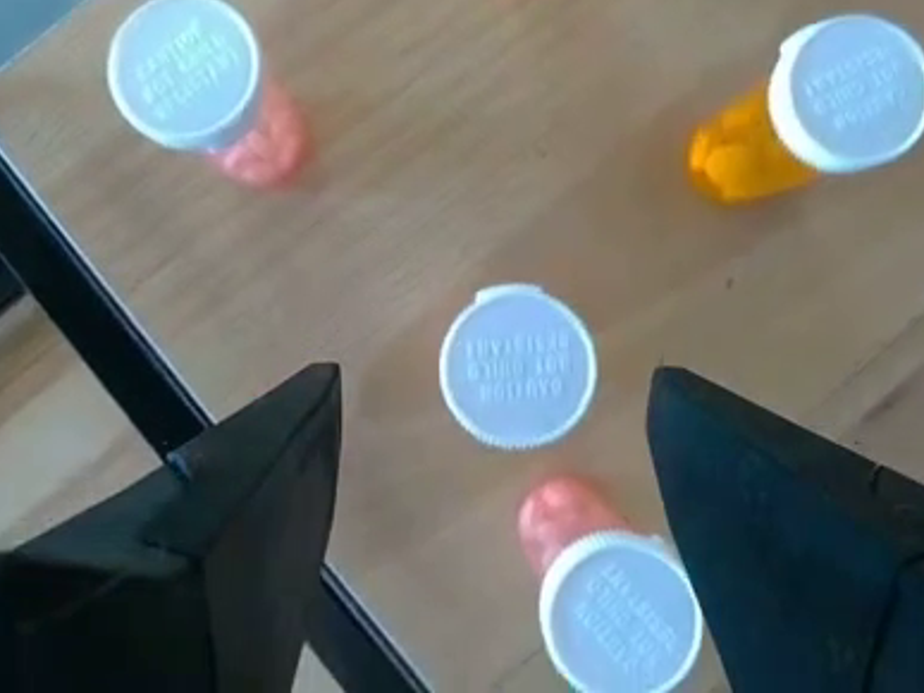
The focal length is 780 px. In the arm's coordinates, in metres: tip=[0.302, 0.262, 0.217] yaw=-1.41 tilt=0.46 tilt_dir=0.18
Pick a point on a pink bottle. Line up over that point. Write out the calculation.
Pink bottle: at (199, 96)
Going straight down, the gripper lands at: (503, 398)
Error right in the image ≈ -0.051 m
Error up in the image ≈ 0.051 m
Image right, in the arm's axes = (cos(yaw), sin(yaw)) = (cos(-1.41), sin(-1.41)) = (0.160, -0.987)
Image up, in the arm's axes = (-sin(yaw), cos(yaw)) = (0.987, 0.160)
Move = error right × image right + error up × image up = -0.051 × (0.160, -0.987) + 0.051 × (0.987, 0.160) = (0.042, 0.058) m
Goal = tip + move = (0.302, 0.262) + (0.042, 0.058) = (0.344, 0.320) m
Distance to move = √(0.042² + 0.058²) = 0.072 m
Lined up already (within 0.02 m)? 0.072 ≥ 0.02, so no
